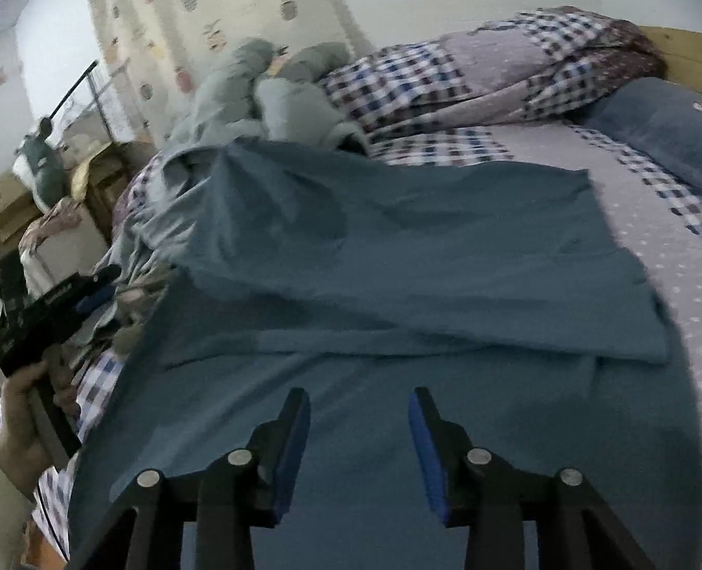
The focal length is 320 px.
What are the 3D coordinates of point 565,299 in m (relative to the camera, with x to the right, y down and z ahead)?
(0.166, 0.007, 0.208)

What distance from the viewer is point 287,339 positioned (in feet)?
0.816

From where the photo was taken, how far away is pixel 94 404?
0.868 ft

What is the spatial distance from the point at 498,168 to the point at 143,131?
5.520ft

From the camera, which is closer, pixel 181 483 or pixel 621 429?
pixel 181 483

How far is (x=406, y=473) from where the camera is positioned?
5.95 inches

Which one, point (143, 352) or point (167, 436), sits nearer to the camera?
point (167, 436)

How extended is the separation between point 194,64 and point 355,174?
1293 millimetres

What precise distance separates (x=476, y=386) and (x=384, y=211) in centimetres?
23.4

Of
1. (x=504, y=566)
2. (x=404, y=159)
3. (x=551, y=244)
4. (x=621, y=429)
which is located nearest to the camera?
(x=504, y=566)

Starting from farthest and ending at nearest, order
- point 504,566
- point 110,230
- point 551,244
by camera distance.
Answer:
point 110,230 > point 551,244 > point 504,566

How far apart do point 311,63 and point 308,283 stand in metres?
0.712

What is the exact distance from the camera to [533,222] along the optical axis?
31.3 centimetres

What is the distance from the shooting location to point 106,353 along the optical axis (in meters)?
0.341

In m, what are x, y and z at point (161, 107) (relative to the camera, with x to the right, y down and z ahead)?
(-0.918, -0.888, 1.182)

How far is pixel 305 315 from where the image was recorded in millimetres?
263

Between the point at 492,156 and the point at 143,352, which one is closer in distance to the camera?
the point at 143,352

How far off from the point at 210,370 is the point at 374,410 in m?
0.148

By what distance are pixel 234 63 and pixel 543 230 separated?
26.75 inches

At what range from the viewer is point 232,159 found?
13.70 inches

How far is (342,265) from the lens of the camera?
30.9cm

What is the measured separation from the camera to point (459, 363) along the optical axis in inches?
8.01

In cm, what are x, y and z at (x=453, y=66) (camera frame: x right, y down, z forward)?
(23.6, -53.0, 60.6)
